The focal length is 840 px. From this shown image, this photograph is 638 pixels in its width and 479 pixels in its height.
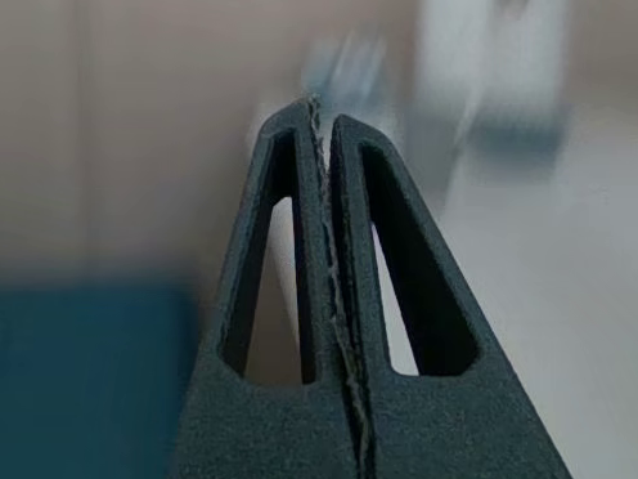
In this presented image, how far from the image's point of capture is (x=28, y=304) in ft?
4.428

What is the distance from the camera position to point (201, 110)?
1425 mm

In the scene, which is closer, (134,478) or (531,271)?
(531,271)

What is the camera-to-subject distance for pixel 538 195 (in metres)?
1.036

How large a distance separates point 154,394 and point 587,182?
0.622 m

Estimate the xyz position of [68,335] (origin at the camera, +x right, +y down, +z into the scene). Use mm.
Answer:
(-383, 144, 1256)

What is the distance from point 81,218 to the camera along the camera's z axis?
1.461 m

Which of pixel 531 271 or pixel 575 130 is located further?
pixel 575 130

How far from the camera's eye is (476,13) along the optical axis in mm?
1143

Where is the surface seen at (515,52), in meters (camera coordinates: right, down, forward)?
(0.260, -0.254, 1.131)

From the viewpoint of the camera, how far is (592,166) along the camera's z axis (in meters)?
1.135

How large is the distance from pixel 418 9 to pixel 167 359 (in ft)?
2.370

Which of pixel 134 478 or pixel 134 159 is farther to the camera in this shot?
pixel 134 159

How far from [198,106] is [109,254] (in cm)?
32.0

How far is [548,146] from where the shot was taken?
1.112 metres

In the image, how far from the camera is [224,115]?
1.437 meters

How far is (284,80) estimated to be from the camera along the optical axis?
1425mm

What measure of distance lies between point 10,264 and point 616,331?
1098mm

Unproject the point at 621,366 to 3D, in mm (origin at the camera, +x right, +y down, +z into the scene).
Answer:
(228, 94, 669)

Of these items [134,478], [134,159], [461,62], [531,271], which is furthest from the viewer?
[134,159]

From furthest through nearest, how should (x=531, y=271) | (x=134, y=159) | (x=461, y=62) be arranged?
(x=134, y=159) > (x=461, y=62) > (x=531, y=271)

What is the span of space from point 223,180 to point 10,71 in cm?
41.0

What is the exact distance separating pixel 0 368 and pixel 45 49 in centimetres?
52.2
